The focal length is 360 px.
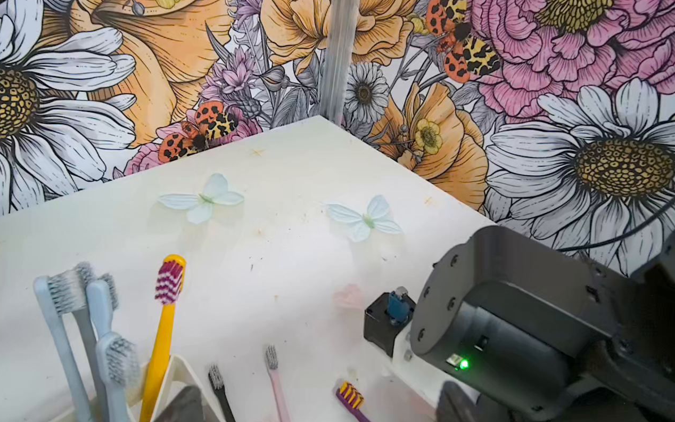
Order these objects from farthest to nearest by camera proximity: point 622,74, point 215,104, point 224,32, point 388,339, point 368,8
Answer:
point 368,8, point 215,104, point 224,32, point 622,74, point 388,339

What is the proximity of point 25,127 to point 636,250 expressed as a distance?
829 millimetres

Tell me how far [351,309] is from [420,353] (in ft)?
0.820

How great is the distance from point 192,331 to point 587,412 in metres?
0.331

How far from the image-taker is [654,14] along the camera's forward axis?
423 millimetres

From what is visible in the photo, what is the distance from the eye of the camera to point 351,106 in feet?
2.606

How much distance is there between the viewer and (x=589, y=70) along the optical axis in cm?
48.3

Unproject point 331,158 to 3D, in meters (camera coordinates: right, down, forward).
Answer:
(-0.013, -0.091, 0.658)

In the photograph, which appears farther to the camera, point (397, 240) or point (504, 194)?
point (504, 194)

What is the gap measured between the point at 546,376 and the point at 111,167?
0.590 meters

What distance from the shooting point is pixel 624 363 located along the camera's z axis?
0.137 meters

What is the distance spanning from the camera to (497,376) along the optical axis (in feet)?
0.512

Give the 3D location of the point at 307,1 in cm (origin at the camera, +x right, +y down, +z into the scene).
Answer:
(-5.7, -35.8, 64.6)

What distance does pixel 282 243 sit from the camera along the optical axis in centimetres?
48.1

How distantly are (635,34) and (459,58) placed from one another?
224 millimetres

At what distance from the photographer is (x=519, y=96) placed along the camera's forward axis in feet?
1.816

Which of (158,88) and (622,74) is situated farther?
(158,88)

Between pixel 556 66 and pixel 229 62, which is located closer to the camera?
pixel 556 66

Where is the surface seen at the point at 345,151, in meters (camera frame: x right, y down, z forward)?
(0.013, -0.107, 0.682)

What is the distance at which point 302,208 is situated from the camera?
54.3cm

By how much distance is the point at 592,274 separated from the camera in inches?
6.47

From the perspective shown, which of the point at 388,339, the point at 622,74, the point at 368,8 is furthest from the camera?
the point at 368,8

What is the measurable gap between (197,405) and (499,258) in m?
0.123
